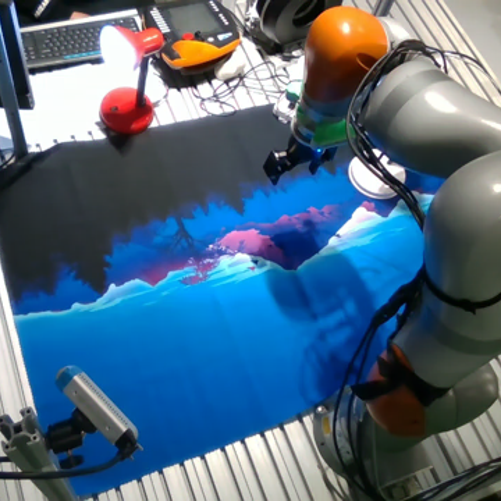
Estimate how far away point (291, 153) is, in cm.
123.5
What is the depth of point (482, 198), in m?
0.70
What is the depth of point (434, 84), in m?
0.84
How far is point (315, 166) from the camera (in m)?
1.32
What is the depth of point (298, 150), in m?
1.21
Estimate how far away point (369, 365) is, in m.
0.99
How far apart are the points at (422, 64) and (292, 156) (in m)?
0.40
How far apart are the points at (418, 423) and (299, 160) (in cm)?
54.7
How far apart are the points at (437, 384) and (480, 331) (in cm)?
11.5
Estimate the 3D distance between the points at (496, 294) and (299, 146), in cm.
52.3
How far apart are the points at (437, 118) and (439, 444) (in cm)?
50.4
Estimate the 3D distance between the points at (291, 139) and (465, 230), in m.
0.56
